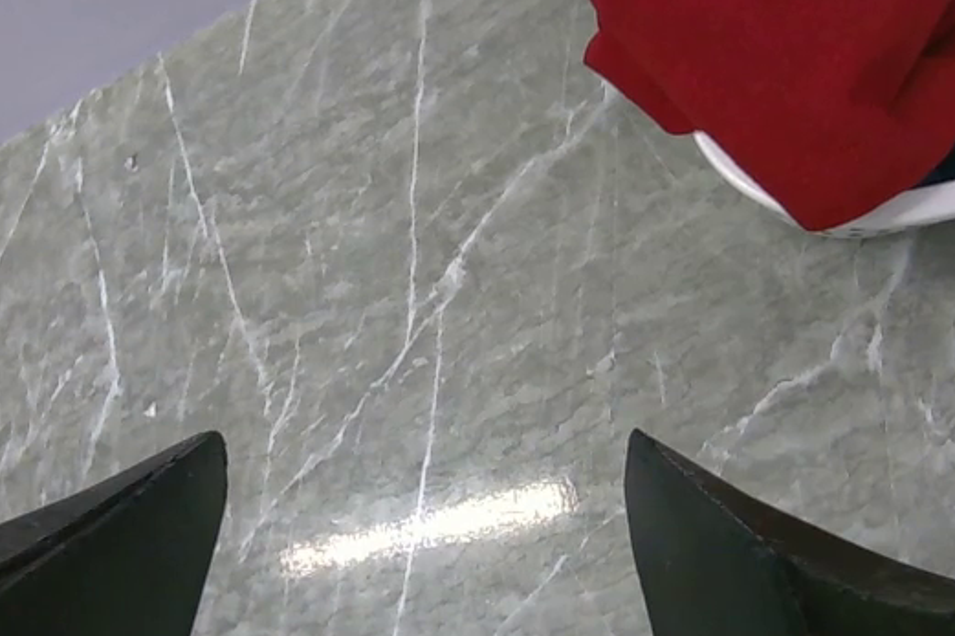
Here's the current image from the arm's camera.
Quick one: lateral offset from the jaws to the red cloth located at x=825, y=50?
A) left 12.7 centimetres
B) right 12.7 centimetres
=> B) right 12.7 centimetres
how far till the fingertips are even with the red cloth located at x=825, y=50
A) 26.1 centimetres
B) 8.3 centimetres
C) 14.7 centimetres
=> C) 14.7 centimetres
